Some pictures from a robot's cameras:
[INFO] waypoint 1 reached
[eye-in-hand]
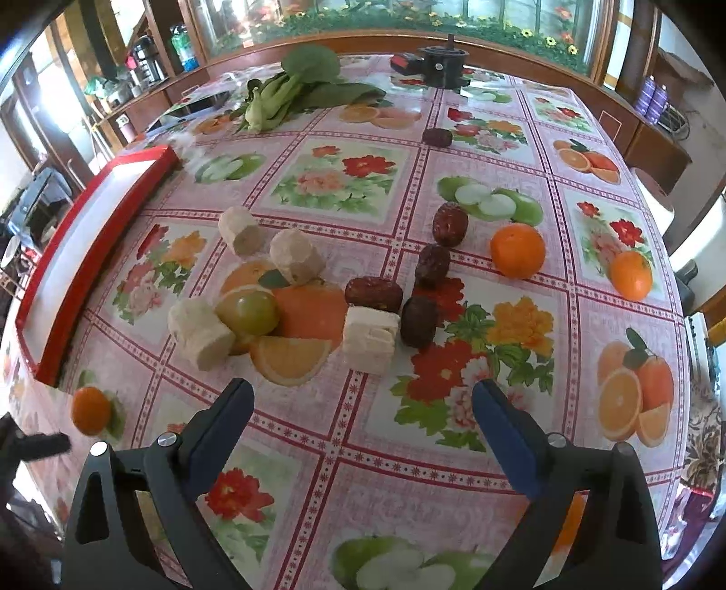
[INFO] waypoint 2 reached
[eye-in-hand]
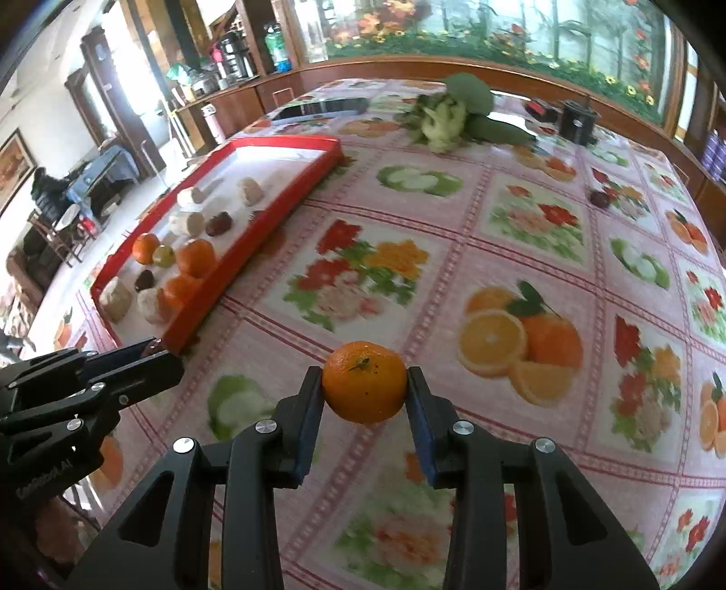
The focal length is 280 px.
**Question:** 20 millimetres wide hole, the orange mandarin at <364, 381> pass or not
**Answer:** No

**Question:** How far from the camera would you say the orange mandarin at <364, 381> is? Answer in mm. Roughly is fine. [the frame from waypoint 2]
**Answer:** 99 millimetres

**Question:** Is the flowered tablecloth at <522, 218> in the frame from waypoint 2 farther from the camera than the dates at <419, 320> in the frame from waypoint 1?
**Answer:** Yes

